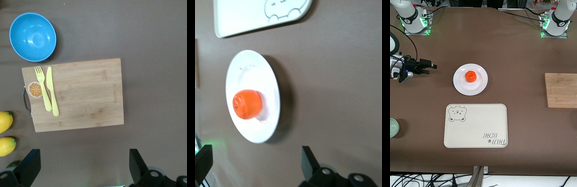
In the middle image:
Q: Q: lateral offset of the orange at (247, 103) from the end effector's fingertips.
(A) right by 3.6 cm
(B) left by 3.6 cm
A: B
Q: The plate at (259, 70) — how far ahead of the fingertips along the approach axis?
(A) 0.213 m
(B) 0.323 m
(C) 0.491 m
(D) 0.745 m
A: A
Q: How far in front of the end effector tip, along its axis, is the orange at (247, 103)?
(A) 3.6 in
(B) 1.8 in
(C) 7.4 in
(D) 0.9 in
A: C
